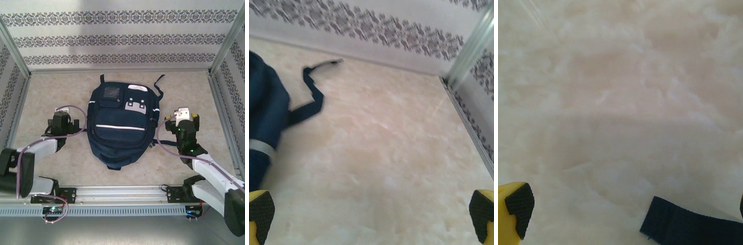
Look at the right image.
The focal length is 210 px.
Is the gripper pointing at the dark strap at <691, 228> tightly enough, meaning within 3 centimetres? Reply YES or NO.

NO

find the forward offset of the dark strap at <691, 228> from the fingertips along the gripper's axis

approximately 22 millimetres

